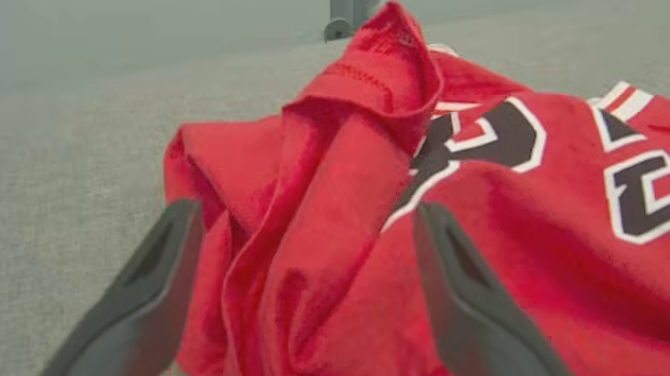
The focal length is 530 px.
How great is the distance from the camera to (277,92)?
300mm

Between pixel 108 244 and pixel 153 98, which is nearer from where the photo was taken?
pixel 108 244

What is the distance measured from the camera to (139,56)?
0.59m

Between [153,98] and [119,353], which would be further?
[153,98]

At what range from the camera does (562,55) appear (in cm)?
33.3

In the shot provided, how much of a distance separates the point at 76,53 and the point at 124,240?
0.45 meters

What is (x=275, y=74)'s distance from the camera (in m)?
0.32

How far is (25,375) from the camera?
6.37 inches

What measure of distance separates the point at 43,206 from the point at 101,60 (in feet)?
1.36

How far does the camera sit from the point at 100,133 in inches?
10.52

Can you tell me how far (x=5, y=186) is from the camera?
0.760ft

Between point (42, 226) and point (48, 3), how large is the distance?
1.369 ft

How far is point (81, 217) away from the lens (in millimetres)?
216

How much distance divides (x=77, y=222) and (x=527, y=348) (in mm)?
193

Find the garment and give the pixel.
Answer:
[572, 281]

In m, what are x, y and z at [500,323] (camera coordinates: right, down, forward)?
(0.024, 0.020, 0.079)

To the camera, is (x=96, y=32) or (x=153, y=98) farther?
(x=96, y=32)

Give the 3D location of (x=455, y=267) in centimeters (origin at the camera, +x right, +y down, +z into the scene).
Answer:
(2.0, 1.3, 9.0)
